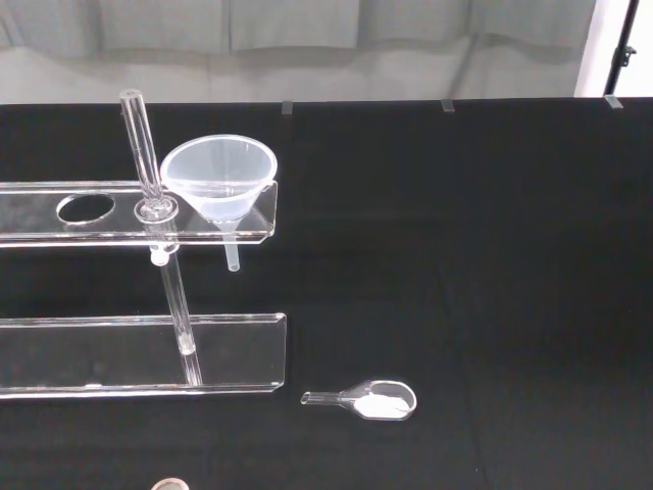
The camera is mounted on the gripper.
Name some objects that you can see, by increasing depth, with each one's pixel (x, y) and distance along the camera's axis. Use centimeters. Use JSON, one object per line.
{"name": "clear glass tube", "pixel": [155, 207], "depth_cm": 51.1}
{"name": "translucent plastic funnel", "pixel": [222, 177], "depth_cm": 52.3}
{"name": "clear scoop with powder", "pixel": [371, 399], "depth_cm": 58.5}
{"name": "clear acrylic rack", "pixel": [179, 352], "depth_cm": 63.5}
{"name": "gray curtain", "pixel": [58, 28], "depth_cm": 124.2}
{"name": "black metal stand", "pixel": [621, 56], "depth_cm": 130.8}

